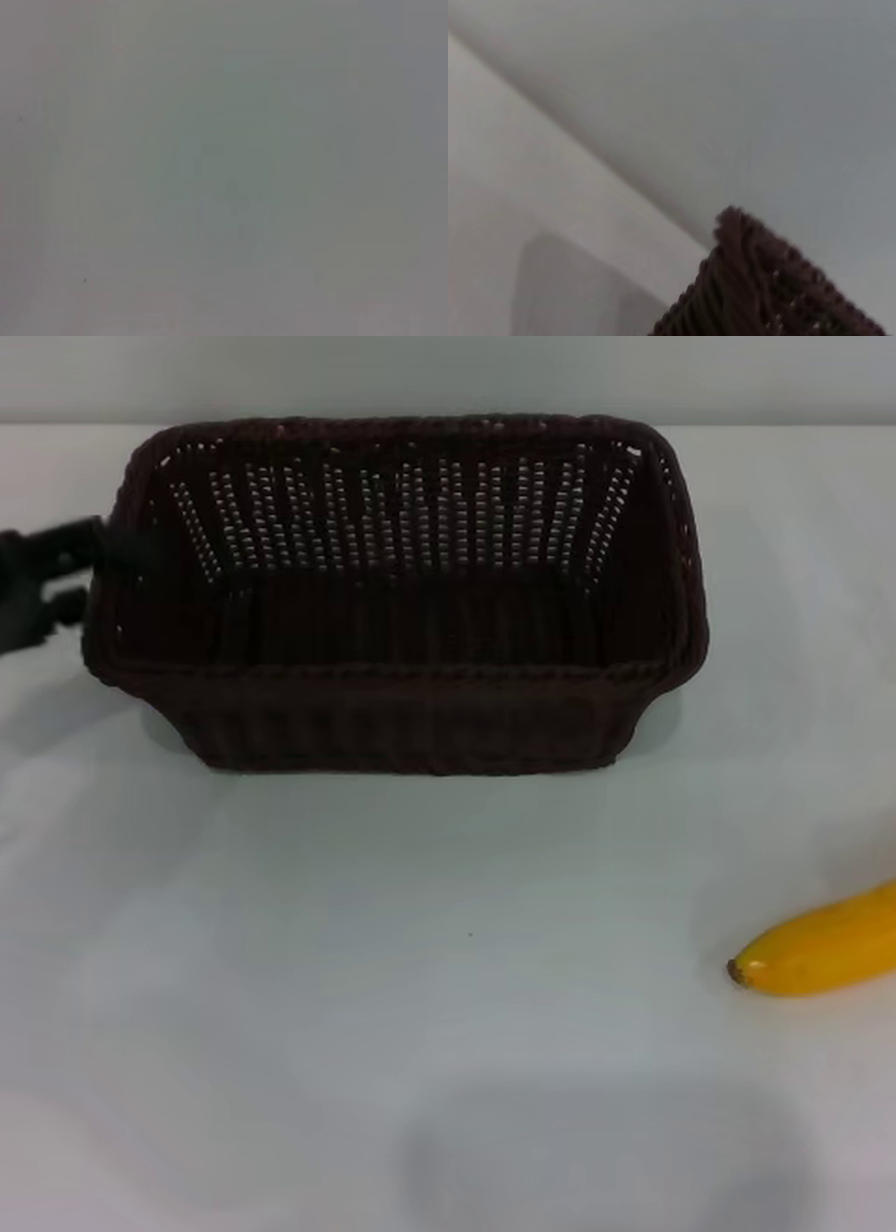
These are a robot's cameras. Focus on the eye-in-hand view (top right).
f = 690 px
1. Is the spot at x=840, y=239 nearer the camera than the spot at x=650, y=280 is?
No.
2. Would you say the spot at x=559, y=63 sits under 60 centimetres away from the camera?
Yes.
3. How far from the camera would you say the spot at x=760, y=2 is? (Unit: cm)
33.0
4. As seen in the photo, which lies farther from the camera: the spot at x=626, y=197 or the spot at x=456, y=8?
spot at x=626, y=197
5. If I drew a straight line from the spot at x=728, y=118 to the spot at x=626, y=197, how long would it be? (Unit: cm)
6.9
6. How far does the spot at x=728, y=118 lie from the point of view of this shot? (Unit: cm)
36.9
